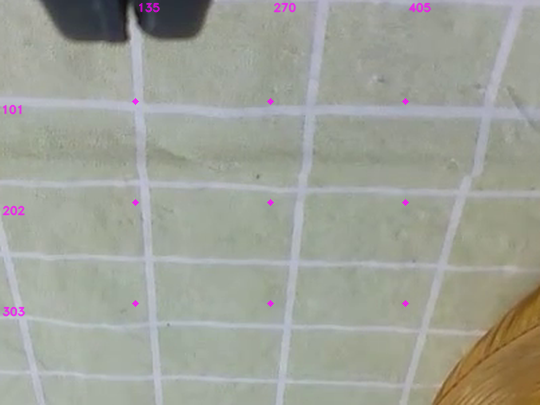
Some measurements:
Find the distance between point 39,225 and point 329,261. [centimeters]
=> Roughly 9.6 centimetres
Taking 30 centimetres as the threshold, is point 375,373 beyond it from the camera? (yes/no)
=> Yes
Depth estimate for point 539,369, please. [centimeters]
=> Roughly 44.7 centimetres
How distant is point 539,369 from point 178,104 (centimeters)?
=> Roughly 18.4 centimetres
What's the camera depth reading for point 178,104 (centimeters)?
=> Roughly 34.1 centimetres
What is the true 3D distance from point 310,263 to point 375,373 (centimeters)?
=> Roughly 7.7 centimetres
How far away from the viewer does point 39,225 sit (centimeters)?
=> Roughly 38.7 centimetres
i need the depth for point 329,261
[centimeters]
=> Roughly 40.3 centimetres
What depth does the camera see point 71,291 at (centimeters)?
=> Roughly 41.7 centimetres
